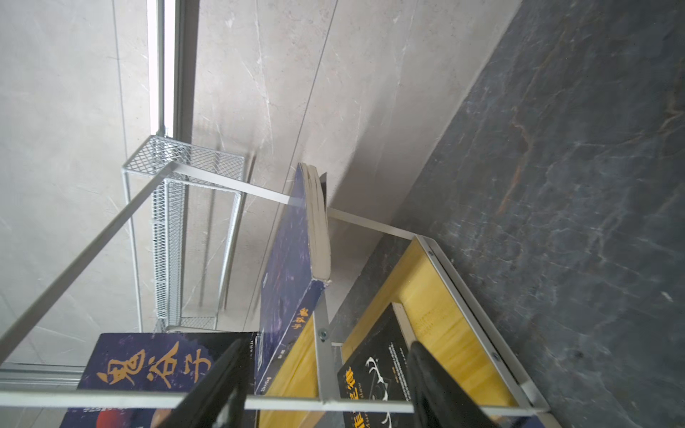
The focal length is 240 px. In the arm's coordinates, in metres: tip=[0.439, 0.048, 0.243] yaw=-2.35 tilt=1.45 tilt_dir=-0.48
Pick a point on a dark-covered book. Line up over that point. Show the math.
Dark-covered book: at (372, 375)
Going straight down, the gripper lands at: (651, 394)
Gap right in the image ~ -0.254 m
Gap up in the image ~ 0.060 m
Image right, in the arm's axes = (cos(yaw), sin(yaw)) = (cos(-2.35), sin(-2.35)) = (-0.703, -0.711)
Image up, in the arm's axes = (-sin(yaw), cos(yaw)) = (0.711, -0.703)
Move = gap right * image right + gap up * image up = -0.254 * (-0.703, -0.711) + 0.060 * (0.711, -0.703) = (0.221, 0.138) m
Target = tip + move = (0.439, 0.048) + (0.221, 0.138) = (0.660, 0.186) m
Distance to move = sqrt(0.221**2 + 0.138**2) = 0.261 m
Lined up to begin with (within 0.02 m)? 0.261 >= 0.02, so no
